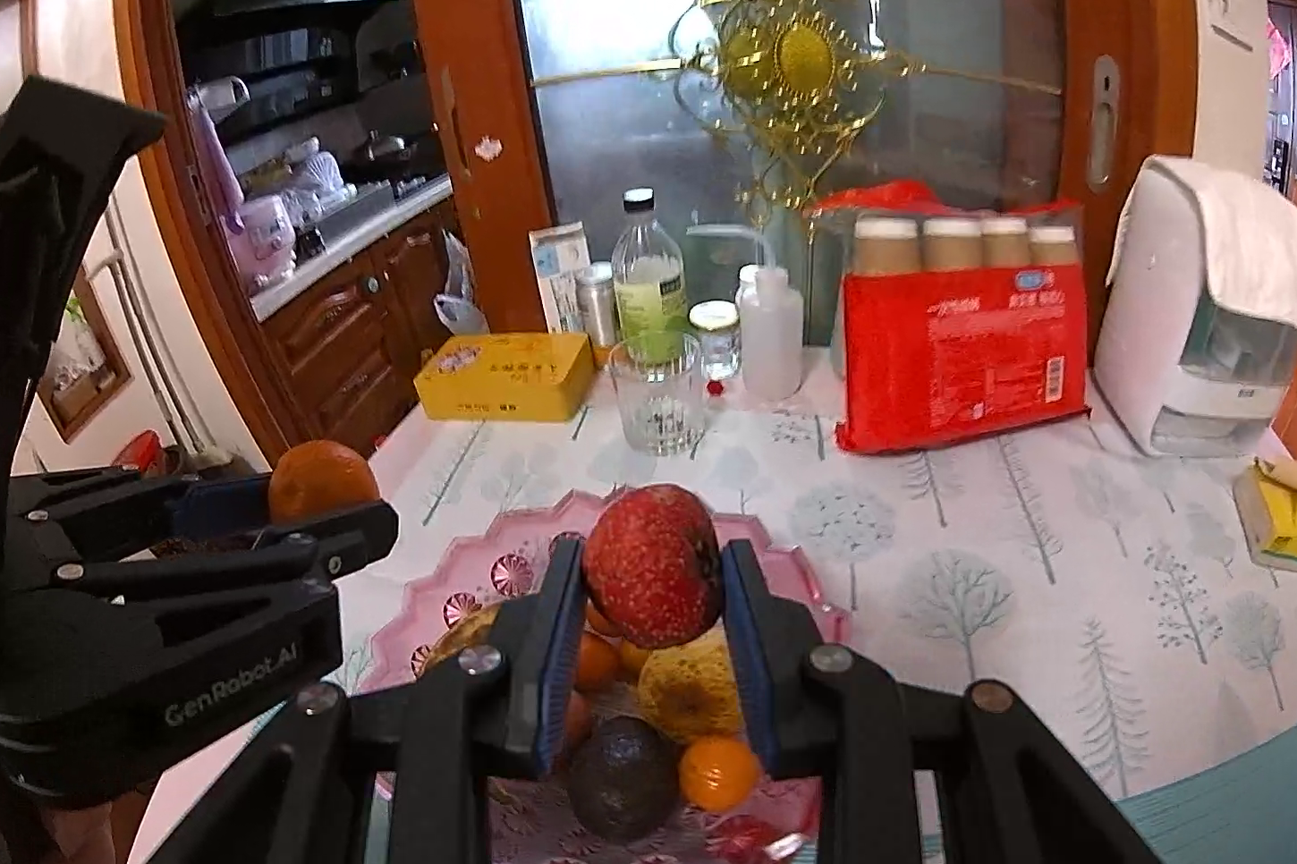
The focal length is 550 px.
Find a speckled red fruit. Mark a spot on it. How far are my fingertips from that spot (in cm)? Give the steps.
Where the fingertips would meet: pixel (657, 562), depth ≈ 12.9 cm
Speckled red fruit: pixel (652, 568), depth ≈ 10.2 cm
Forward = object depth - fingertip depth = 10.2 - 12.9 = -2.7 cm
Right of the fingertips ≈ -0.1 cm
Down from the fingertips ≈ -0.6 cm
Distance = sqrt(forward^2 + right^2 + down^2) = sqrt((-2.7)^2 + (-0.1)^2 + (-0.6)^2) = 2.8 cm
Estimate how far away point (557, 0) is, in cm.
47.5
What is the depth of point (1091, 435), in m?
0.441
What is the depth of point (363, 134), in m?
1.762
